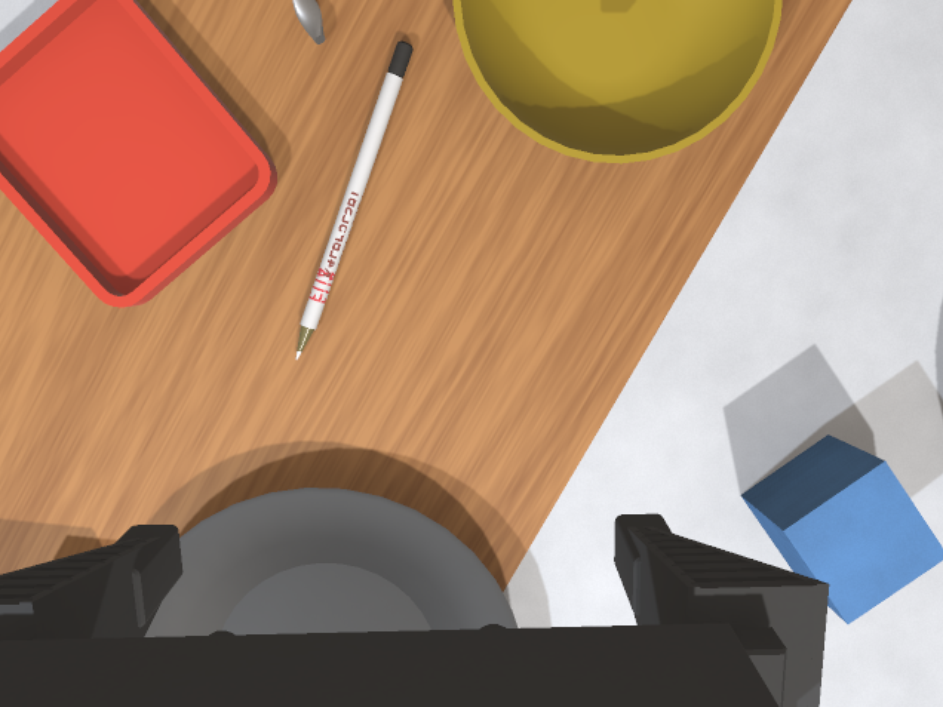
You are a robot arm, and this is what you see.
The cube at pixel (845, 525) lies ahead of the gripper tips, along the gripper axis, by 14.2 centimetres.
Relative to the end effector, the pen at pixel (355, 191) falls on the left.
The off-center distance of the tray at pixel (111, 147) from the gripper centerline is 13.4 centimetres to the left.
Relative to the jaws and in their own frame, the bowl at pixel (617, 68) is 7.5 centimetres to the right, 11.7 centimetres up and 20.0 centimetres forward.
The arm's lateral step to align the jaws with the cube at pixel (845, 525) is 16.1 centimetres to the right.
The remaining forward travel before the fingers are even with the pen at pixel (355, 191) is 19.1 centimetres.
